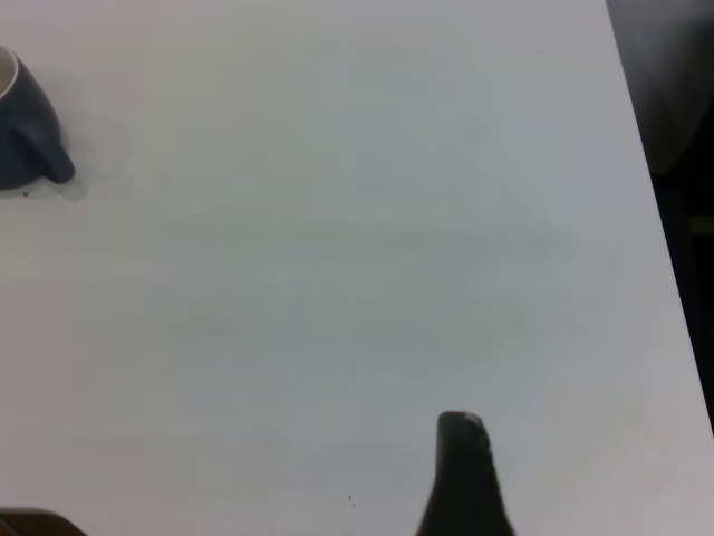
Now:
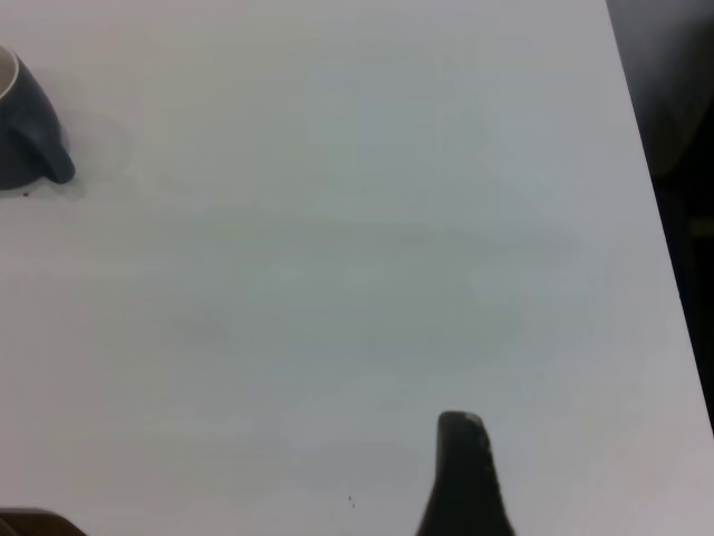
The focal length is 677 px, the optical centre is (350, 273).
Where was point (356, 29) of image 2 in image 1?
[355, 29]
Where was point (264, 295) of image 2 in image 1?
[264, 294]
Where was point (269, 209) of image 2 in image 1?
[268, 209]
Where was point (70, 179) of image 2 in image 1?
[70, 179]
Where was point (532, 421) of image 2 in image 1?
[532, 420]
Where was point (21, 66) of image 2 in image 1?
[21, 67]
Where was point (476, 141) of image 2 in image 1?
[476, 140]
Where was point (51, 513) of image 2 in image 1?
[51, 513]
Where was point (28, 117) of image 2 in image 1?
[28, 118]
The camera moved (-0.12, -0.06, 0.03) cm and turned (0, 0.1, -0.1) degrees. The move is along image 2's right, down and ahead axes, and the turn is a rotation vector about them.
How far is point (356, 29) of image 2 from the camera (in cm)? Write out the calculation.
Same point in image 1: (355, 29)
Lens distortion: small
With the camera's turn undone = (355, 29) rotated by (0, -0.1, 0.1) degrees = (354, 29)
Parallax in x = 354 - 356 = -2 px, too small to triangulate
Depth ≈ 65.0 cm
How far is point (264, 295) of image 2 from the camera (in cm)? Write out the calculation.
Same point in image 1: (264, 294)
Lens distortion: small
With the camera's turn undone = (264, 294) rotated by (0, -0.1, 0.1) degrees = (263, 294)
Parallax in x = 263 - 264 = -1 px, too small to triangulate
Depth ≈ 51.2 cm
